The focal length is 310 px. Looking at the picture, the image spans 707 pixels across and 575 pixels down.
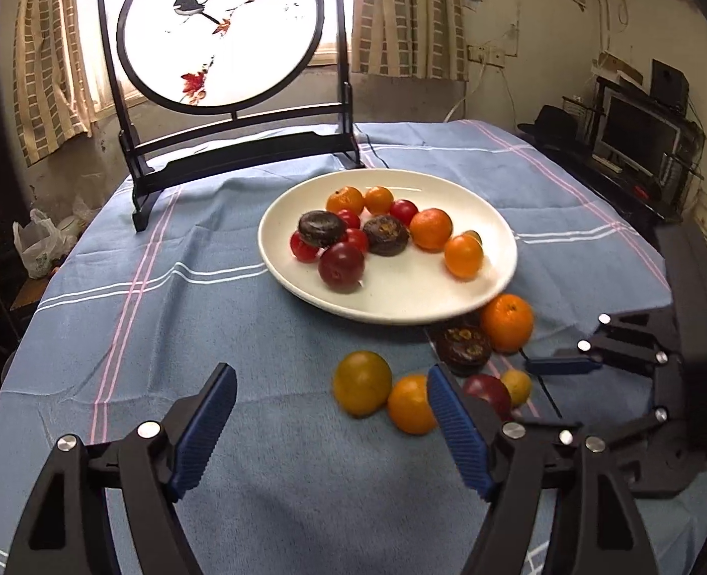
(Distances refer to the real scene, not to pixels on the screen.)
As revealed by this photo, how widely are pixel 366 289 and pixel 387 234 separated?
0.06m

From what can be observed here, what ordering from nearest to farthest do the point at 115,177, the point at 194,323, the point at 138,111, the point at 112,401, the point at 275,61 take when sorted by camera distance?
the point at 112,401 → the point at 194,323 → the point at 275,61 → the point at 138,111 → the point at 115,177

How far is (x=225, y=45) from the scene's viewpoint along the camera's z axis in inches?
11.92

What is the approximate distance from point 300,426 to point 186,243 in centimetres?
24.3

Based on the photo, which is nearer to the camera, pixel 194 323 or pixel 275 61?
pixel 194 323

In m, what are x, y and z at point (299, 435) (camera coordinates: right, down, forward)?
(-0.033, 0.094, 0.178)

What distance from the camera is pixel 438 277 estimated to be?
0.919ft

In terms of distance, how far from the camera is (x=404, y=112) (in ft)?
3.54

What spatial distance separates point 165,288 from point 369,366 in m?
0.21

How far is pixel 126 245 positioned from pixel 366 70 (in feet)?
2.97

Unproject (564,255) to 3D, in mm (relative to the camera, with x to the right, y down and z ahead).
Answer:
(263, -39, 317)

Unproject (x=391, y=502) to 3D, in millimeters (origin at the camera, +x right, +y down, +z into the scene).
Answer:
(24, 124, 148)

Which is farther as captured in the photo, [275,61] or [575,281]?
[275,61]

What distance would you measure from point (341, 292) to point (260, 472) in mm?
157

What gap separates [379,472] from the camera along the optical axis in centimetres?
16.2

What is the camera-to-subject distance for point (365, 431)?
183mm

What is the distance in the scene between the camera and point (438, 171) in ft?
1.55

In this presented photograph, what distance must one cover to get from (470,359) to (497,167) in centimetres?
44.1

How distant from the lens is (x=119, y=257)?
31.2 centimetres

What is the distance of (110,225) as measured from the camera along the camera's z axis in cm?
36.7

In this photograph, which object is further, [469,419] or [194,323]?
[194,323]

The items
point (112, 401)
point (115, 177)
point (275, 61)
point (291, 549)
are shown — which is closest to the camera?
point (291, 549)

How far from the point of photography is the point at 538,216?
381 mm
